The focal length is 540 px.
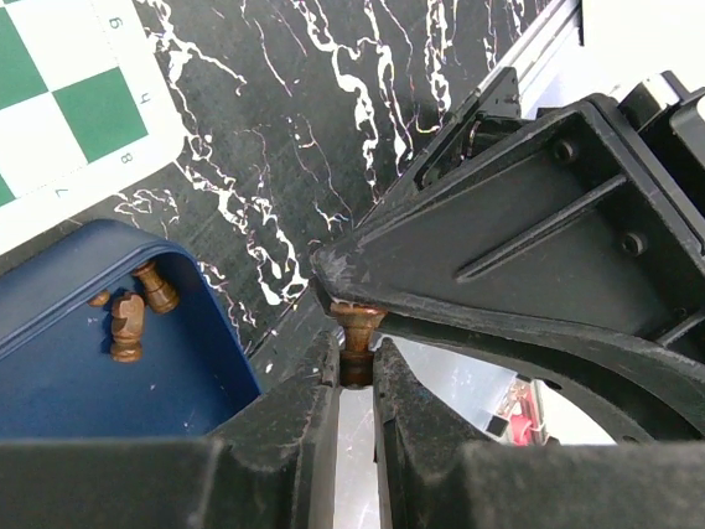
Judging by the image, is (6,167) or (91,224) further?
(91,224)

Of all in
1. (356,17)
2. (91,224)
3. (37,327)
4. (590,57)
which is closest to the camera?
(37,327)

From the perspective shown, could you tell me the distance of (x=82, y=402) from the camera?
0.982ft

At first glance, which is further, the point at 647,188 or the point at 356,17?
the point at 356,17

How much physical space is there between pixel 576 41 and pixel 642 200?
0.698 meters

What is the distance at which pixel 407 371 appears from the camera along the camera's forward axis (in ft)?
0.354

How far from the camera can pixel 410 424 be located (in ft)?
0.264

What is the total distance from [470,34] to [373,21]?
0.487ft

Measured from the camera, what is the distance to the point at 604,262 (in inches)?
5.38

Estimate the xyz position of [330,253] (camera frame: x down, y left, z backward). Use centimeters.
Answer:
(-0.3, 0.6, -13.7)

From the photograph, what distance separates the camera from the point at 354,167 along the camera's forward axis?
434mm

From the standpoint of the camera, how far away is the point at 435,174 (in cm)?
52.7

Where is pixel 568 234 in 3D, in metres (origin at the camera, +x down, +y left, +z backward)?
(-0.008, -0.056, -0.139)

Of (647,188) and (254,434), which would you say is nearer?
(254,434)

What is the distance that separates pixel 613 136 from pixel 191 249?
26.0 cm

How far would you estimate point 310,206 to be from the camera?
40.5 centimetres

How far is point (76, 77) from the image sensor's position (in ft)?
0.849

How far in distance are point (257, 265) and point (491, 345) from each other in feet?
0.814

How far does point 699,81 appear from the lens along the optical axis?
0.673 metres

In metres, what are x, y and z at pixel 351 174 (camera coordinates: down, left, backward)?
(-0.072, 0.001, -0.432)

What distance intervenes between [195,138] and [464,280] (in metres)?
0.231

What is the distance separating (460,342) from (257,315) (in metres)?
0.256

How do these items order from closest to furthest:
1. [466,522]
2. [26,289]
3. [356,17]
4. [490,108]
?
[466,522], [26,289], [356,17], [490,108]
